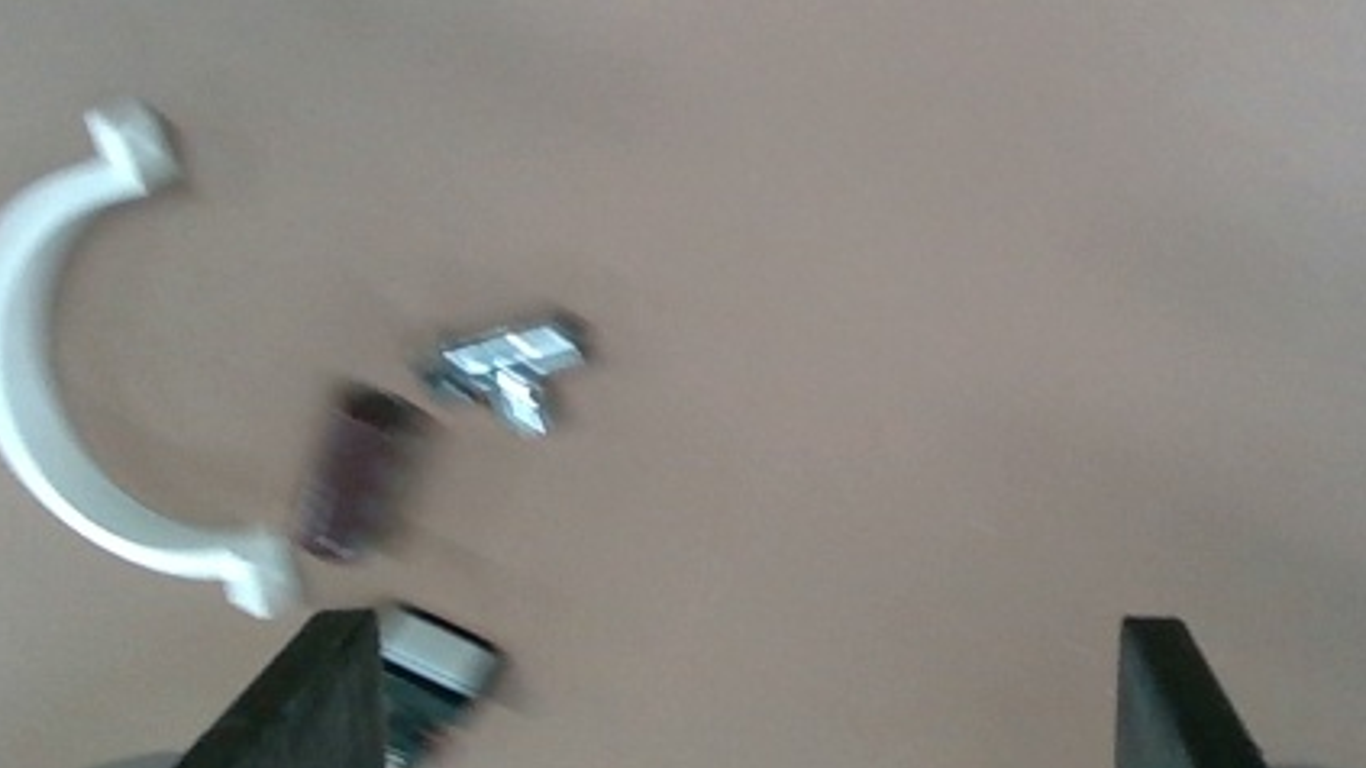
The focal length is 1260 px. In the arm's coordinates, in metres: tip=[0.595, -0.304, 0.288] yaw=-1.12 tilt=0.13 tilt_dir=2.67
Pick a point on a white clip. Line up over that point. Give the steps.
White clip: at (8, 346)
Where the gripper would land: (881, 253)
Offset right in the picture ~ -0.337 m
Offset up in the picture ~ -0.036 m
Picture right, in the arm's axes = (cos(yaw), sin(yaw)) = (cos(-1.12), sin(-1.12)) = (0.436, -0.900)
Picture up, in the arm's axes = (-sin(yaw), cos(yaw)) = (0.900, 0.436)
Move = offset right * picture right + offset up * picture up = -0.337 * (0.436, -0.900) + (-0.036) * (0.900, 0.436) = (-0.179, 0.288) m
Goal = tip + move = (0.595, -0.304) + (-0.179, 0.288) = (0.416, -0.016) m
Length of the move = sqrt((-0.179)**2 + 0.288**2) = 0.339 m
Lined up before the move (within 0.02 m)? 0.339 >= 0.02, so no
